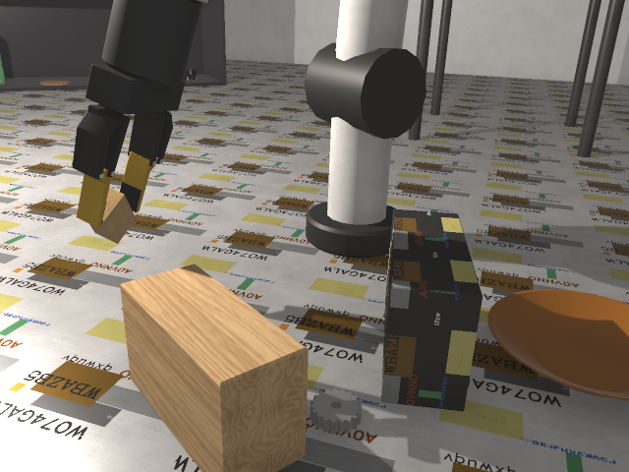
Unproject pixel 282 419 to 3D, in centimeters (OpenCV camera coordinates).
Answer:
(-2.0, 11.8, 35.7)

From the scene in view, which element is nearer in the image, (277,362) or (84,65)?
(277,362)

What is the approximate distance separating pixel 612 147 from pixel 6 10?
2019mm

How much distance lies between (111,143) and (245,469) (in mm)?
299

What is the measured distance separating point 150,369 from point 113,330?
136 mm

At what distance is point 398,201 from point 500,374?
464 mm

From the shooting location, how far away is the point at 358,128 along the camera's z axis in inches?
25.73

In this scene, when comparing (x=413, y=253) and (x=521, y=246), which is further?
(x=521, y=246)

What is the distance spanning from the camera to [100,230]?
551 mm

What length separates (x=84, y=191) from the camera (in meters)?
0.508

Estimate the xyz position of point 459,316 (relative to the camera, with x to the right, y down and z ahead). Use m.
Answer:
(0.105, 0.058, 0.403)

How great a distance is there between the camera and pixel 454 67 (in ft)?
9.237

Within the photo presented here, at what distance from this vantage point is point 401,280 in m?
0.412

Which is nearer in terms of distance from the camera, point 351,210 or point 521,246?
point 351,210

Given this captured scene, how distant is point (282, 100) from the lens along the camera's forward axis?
1845 mm

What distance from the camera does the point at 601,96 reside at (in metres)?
1.183

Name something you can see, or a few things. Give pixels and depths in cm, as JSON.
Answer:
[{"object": "gear", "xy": [335, 411], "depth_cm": 41.4}, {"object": "box", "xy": [428, 312], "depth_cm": 40.5}]

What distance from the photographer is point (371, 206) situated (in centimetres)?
69.9
